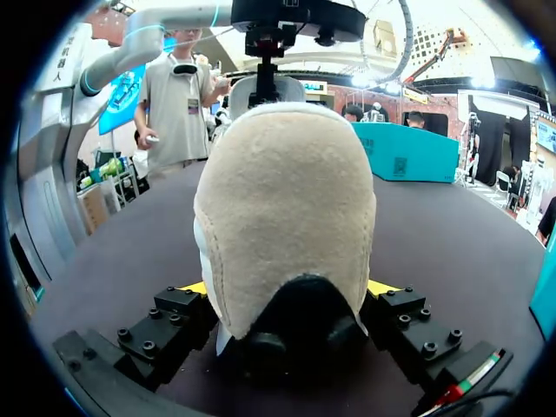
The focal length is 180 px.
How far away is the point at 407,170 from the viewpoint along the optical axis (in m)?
0.383

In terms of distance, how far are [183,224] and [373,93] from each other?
23.470ft

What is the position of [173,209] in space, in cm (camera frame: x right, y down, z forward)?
(-21.1, -0.7, 28.1)

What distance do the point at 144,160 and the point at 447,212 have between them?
1.979 meters

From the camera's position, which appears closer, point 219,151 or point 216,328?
point 219,151

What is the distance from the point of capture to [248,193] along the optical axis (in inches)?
2.33

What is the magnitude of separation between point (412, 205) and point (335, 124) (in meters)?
0.286

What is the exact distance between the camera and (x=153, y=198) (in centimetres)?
34.1

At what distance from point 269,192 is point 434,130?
6.295m

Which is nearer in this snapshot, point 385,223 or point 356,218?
point 356,218

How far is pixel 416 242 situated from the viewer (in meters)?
0.177

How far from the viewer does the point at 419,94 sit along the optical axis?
4.080m

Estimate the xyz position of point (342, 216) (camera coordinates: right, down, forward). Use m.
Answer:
(0.018, 0.001, 0.061)

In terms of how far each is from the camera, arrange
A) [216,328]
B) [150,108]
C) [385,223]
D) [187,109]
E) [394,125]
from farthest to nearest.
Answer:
[187,109], [150,108], [394,125], [385,223], [216,328]

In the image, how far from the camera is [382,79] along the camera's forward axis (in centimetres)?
455.9

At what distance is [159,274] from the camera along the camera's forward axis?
142mm

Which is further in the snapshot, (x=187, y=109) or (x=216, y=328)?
(x=187, y=109)

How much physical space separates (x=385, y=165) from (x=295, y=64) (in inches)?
288.11

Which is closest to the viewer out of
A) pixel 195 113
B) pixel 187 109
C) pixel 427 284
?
pixel 427 284

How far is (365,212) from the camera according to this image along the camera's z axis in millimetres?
65

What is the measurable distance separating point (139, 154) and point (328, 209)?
1963 millimetres

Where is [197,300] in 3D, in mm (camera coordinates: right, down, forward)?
(-45, 42, 73)

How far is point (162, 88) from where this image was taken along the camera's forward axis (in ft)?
1.925
